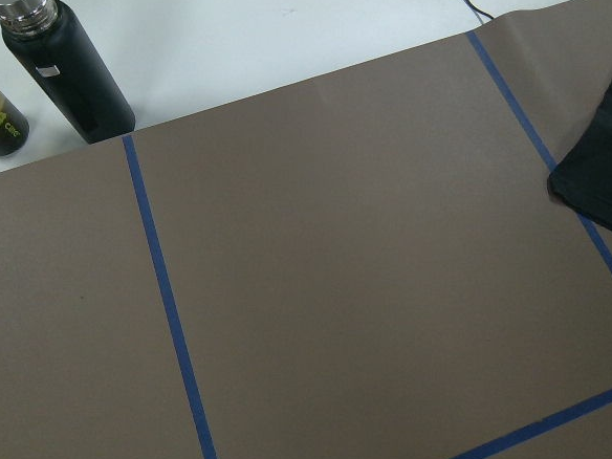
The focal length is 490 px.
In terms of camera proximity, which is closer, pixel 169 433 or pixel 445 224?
pixel 169 433

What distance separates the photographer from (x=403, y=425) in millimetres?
414

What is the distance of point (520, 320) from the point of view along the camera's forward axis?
443 mm

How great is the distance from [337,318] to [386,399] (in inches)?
3.19

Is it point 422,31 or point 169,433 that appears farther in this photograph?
point 422,31

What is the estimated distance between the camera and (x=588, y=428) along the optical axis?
409 mm

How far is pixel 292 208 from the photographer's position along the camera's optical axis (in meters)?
0.49

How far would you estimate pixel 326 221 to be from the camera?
0.48 meters

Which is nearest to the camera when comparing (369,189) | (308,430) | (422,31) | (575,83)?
(308,430)

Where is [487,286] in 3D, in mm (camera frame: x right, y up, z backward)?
(170, -53, -454)

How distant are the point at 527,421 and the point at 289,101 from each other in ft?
1.26

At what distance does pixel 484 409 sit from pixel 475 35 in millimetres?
405

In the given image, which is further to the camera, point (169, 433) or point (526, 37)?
point (526, 37)

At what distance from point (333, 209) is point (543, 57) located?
304mm

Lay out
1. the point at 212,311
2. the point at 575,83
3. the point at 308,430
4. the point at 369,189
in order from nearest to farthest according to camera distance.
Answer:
the point at 308,430 < the point at 212,311 < the point at 369,189 < the point at 575,83

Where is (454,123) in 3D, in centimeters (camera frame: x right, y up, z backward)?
(15.8, 11.4, -51.6)

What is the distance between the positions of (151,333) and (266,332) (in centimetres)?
10.4

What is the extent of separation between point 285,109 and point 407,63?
0.15 meters

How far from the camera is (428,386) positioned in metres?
0.42

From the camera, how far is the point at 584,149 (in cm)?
49.9

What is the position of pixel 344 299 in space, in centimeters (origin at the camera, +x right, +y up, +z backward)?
(3.6, -6.5, -45.3)

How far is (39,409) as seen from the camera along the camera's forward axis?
1.392 feet

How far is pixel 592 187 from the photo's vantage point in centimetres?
48.5
